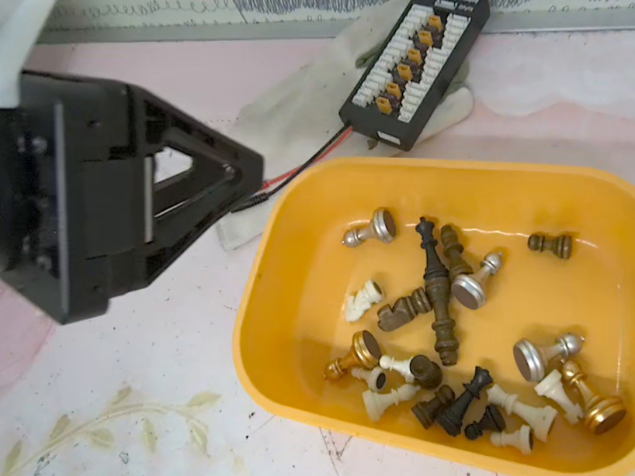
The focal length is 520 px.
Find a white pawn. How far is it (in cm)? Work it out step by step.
Pixel: (537, 415)
Edge pixels: (489, 399), (550, 425)
Size in pixels = √((550 - 489)² + (425 - 399)²) = 66 px
Physical size ≈ 3.7 cm
Depth = focal length · physical size / size in pixels = 520 · 3.7 / 66 = 29.2 cm
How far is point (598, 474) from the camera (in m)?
0.24
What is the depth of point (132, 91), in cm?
16.2
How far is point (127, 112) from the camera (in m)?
0.16
